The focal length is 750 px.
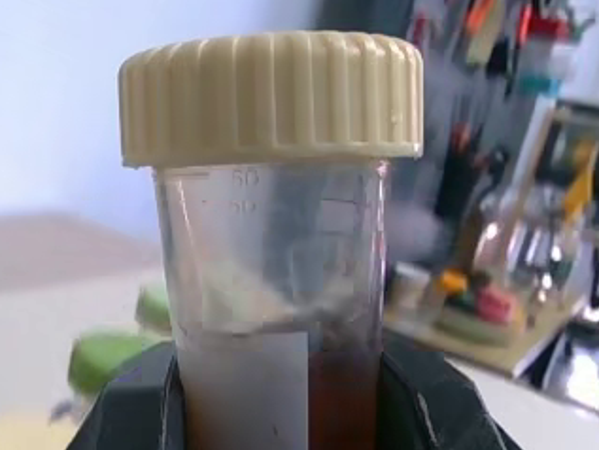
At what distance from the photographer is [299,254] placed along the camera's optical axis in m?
0.078

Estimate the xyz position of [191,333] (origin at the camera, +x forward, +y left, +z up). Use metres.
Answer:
(0.082, 0.012, -0.012)

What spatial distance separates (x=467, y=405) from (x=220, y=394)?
1.01 inches

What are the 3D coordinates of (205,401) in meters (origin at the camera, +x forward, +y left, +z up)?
(0.081, 0.010, -0.019)

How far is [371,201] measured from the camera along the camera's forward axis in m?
0.081

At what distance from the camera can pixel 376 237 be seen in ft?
0.271

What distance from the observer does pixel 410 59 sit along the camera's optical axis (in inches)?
3.18

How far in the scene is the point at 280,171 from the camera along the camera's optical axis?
76mm

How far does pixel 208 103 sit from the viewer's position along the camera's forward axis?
73 mm

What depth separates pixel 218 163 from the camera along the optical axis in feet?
0.246

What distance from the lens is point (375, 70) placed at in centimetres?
7.6

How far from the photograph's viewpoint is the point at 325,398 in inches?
3.12

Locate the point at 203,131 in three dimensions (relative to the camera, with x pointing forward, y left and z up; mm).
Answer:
(74, 9, 9)

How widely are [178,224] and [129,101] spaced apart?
0.046 feet

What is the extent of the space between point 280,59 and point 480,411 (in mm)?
40

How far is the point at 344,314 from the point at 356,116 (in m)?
0.021

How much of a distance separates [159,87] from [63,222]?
0.831 meters
